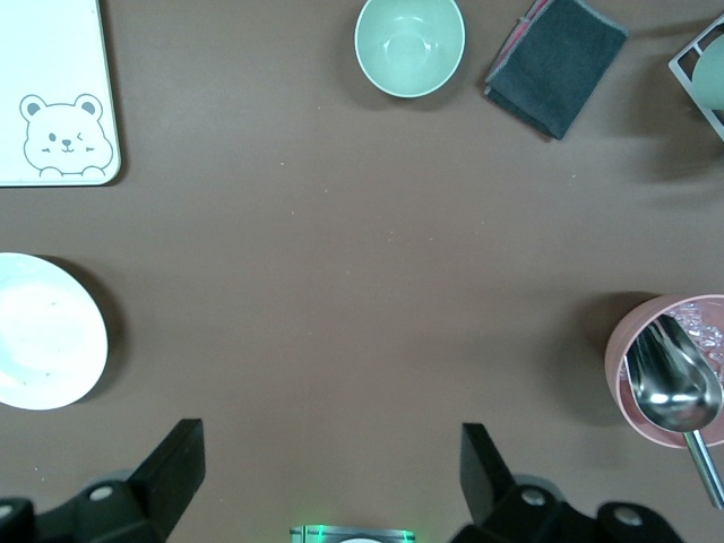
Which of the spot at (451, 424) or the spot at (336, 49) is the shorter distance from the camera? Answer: It's the spot at (336, 49).
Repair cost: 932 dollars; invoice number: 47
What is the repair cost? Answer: The repair cost is 932 dollars.
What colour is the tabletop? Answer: The tabletop is greyish brown.
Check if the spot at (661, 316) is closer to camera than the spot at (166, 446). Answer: No
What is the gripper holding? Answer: Nothing, it's empty.
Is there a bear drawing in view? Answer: Yes, there is.
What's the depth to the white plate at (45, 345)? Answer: Maybe 62.1 cm.
